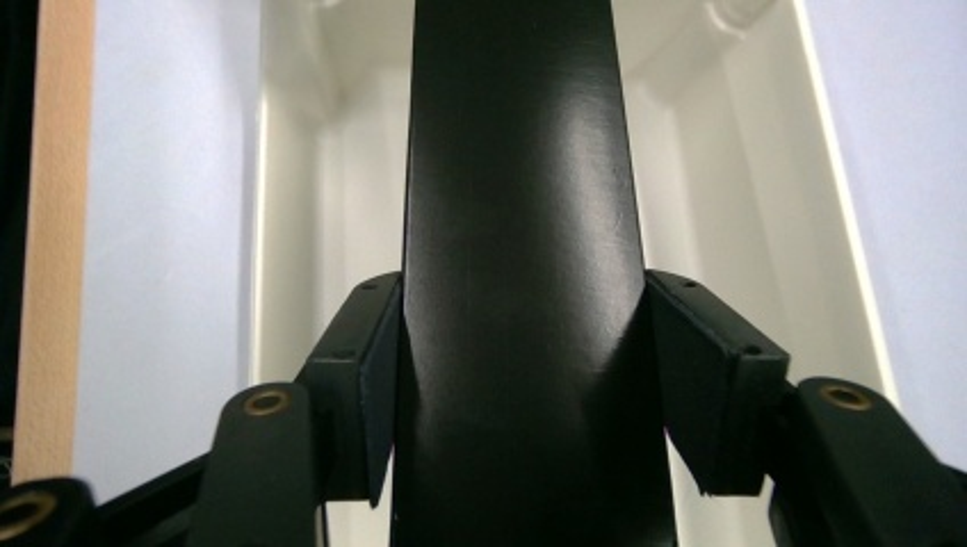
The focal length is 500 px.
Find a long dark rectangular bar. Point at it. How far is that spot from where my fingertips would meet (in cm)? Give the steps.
Where the fingertips would meet: pixel (521, 311), depth ≈ 11.2 cm
Long dark rectangular bar: pixel (532, 463), depth ≈ 8.3 cm
Forward = object depth - fingertip depth = 8.3 - 11.2 = -2.9 cm
Right of the fingertips ≈ 0.0 cm
Down from the fingertips ≈ 2.4 cm
Distance = sqrt(forward^2 + right^2 + down^2) = sqrt((-2.9)^2 + 0.0^2 + 2.4^2) = 3.8 cm
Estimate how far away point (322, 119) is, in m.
0.225
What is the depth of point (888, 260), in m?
0.272
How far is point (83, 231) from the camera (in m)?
0.205
